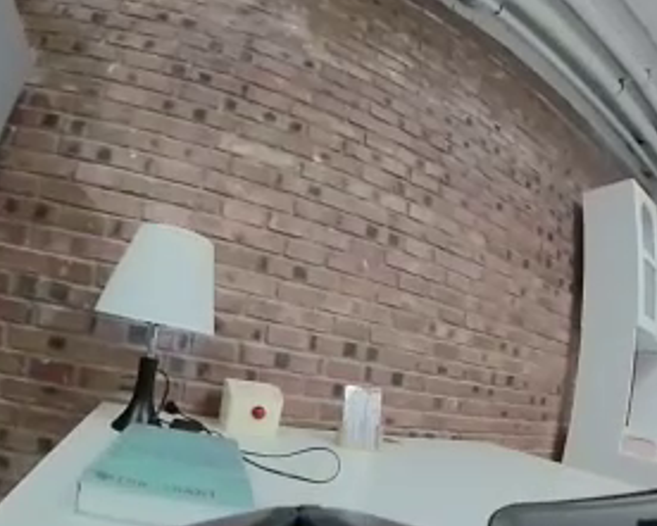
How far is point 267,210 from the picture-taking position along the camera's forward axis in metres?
0.908

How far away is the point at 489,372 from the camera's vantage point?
1.173 m

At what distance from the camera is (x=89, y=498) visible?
0.740 feet

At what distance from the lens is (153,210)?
78.3cm

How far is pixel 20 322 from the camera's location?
605mm

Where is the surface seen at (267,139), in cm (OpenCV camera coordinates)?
(-15.5, -33.1, 94.3)

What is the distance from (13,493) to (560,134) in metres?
2.240

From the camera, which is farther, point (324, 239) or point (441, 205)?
point (441, 205)

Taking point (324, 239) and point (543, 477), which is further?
point (324, 239)

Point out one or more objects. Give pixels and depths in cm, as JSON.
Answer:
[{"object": "desk", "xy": [484, 484], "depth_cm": 57.6}]

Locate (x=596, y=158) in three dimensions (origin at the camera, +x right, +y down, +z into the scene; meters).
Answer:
(1.524, -0.652, 1.852)

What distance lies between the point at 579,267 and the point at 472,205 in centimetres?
77.6

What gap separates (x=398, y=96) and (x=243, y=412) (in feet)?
3.557

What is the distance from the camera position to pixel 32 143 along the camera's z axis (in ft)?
2.229

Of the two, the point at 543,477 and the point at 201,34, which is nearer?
the point at 543,477

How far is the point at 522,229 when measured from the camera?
137.3cm

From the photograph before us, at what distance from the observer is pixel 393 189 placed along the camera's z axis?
1103 millimetres

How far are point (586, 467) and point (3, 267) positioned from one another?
2006mm
